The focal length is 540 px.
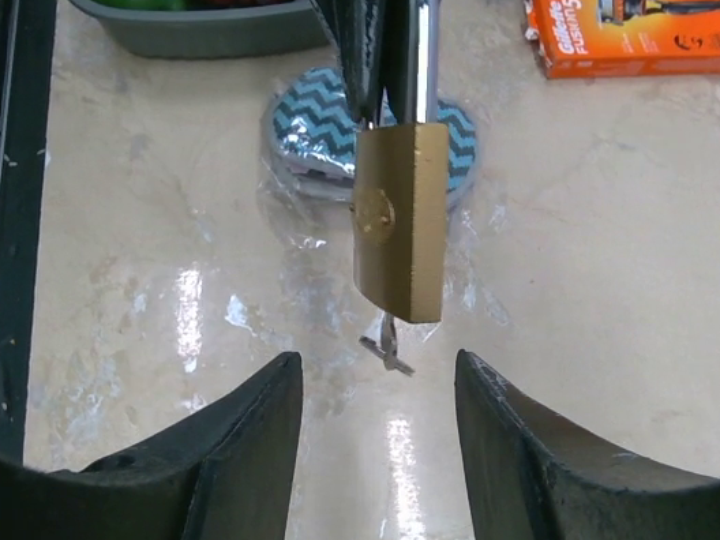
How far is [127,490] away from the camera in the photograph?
4.8 centimetres

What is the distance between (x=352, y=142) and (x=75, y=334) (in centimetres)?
23.2

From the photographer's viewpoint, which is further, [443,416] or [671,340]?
[671,340]

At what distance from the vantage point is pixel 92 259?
1.296 ft

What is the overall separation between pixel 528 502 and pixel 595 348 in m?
0.345

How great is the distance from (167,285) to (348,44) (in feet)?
0.904

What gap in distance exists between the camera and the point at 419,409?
363mm

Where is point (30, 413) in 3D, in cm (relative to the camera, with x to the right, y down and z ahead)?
(-21.7, 9.5, 35.5)

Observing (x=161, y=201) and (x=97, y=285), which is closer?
(x=97, y=285)

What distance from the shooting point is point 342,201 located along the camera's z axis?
39.7cm

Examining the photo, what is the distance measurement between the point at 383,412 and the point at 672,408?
0.684 ft

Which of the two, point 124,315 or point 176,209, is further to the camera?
point 176,209

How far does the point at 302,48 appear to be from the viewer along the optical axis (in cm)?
46.3

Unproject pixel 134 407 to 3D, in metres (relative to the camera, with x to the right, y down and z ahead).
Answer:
(-0.151, 0.092, 0.359)

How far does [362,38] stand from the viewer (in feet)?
0.510

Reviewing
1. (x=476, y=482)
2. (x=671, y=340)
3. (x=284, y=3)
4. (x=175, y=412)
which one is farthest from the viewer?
(x=284, y=3)

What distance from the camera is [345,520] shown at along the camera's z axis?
33.7 cm

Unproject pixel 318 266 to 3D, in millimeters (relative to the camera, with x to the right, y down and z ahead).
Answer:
(-30, -2, 398)

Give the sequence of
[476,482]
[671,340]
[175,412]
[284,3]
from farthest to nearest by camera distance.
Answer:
[284,3]
[671,340]
[175,412]
[476,482]

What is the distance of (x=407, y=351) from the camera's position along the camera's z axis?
14.87 inches

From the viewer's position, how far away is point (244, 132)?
437mm

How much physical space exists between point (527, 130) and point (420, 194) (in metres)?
0.357

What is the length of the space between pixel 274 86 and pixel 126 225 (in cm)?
16.4
